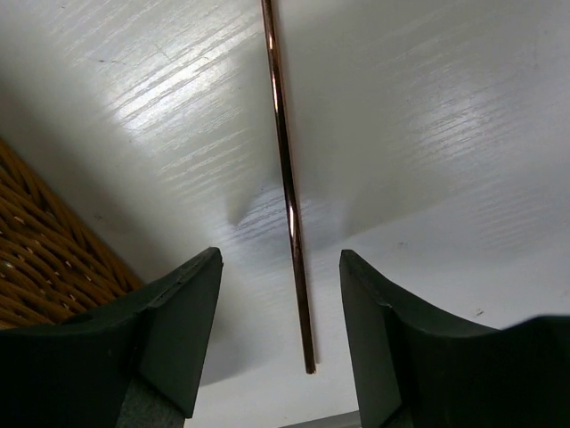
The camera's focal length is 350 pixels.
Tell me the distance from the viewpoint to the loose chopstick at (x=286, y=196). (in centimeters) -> I'd estimate 14.6 cm.
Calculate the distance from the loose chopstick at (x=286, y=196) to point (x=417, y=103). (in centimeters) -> The distance is about 6.1 cm.
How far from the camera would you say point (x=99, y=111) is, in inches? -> 5.2 in from the camera.
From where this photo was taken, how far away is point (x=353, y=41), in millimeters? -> It's 114 mm away.
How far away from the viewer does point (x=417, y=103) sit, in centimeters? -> Point (x=417, y=103) sits about 12.3 cm away.
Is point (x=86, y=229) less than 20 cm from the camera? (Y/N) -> Y
